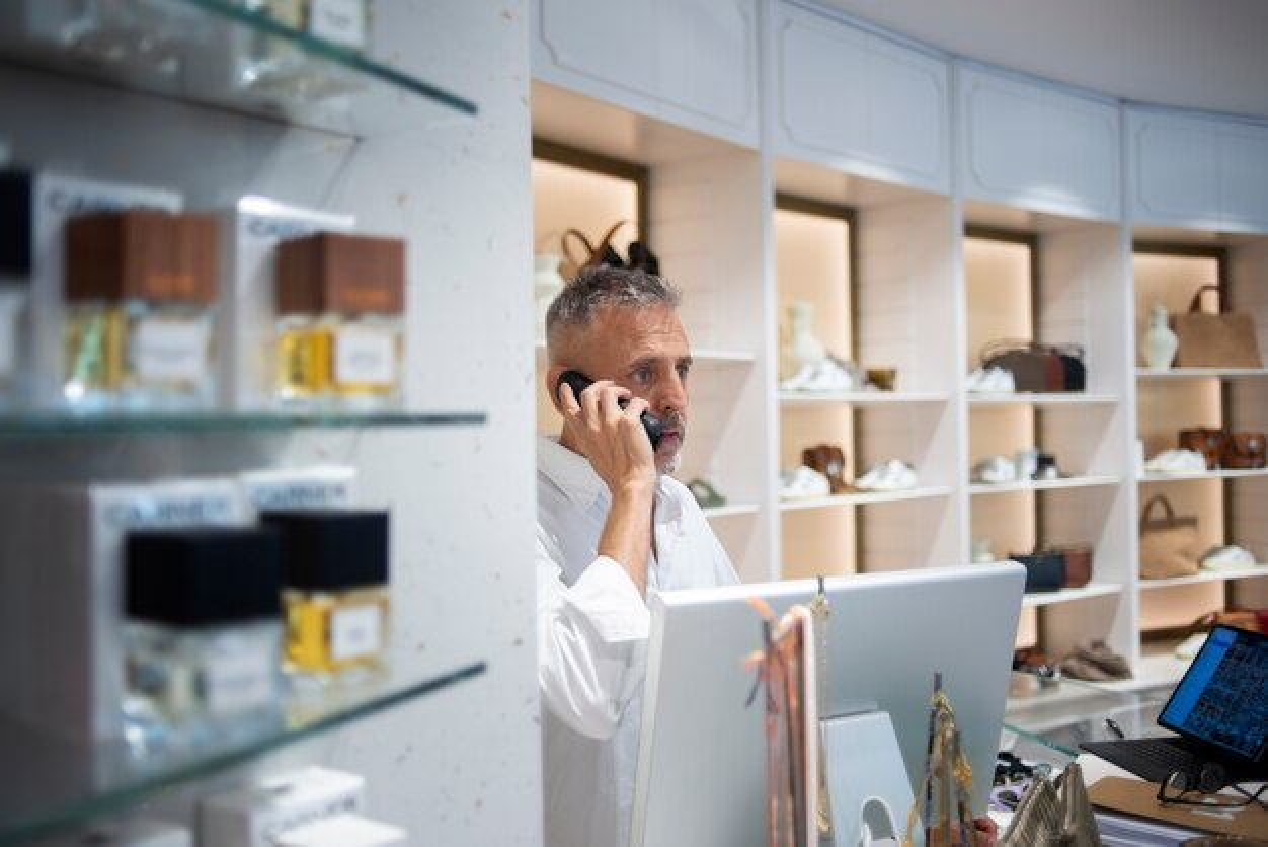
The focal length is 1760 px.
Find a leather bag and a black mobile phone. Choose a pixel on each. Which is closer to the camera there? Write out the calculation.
Leather bag: at (1038, 365), depth: about 416.3 cm
Black mobile phone: at (586, 381), depth: about 221.9 cm
Comparison: 221.9 < 416.3
Answer: black mobile phone
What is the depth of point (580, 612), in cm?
172.9
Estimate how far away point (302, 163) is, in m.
1.41
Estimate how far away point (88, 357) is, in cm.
118.3
